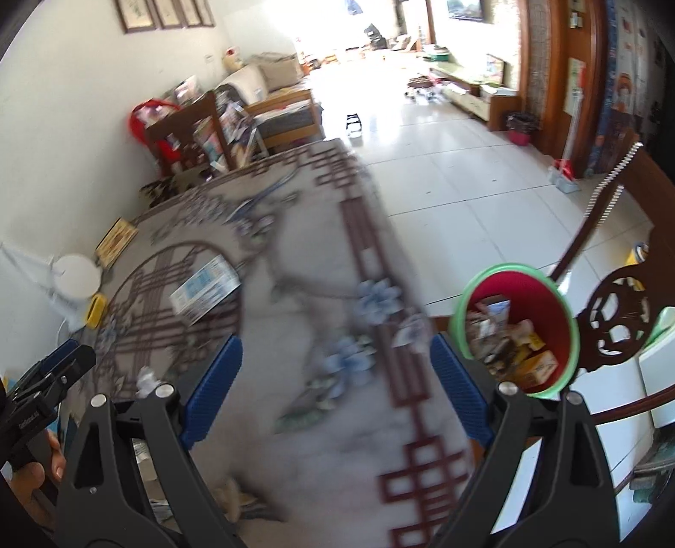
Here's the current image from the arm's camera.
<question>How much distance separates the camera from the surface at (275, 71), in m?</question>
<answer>The estimated depth of the surface at (275, 71) from the camera is 2.532 m.</answer>
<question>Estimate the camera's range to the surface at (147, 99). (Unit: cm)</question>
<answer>Along the camera's viewing axis, the surface at (147, 99) is 91.1 cm out.</answer>
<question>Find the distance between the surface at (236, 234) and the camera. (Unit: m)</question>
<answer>From the viewpoint of this photo, the surface at (236, 234) is 0.486 m away.</answer>
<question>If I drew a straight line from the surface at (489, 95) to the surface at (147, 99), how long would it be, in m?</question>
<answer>distance from the surface at (489, 95) to the surface at (147, 99) is roughly 2.603 m</answer>
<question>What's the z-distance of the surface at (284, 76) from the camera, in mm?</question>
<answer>The camera sees the surface at (284, 76) at a depth of 2570 mm.</answer>
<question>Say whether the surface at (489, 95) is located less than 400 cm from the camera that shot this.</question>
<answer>Yes.</answer>
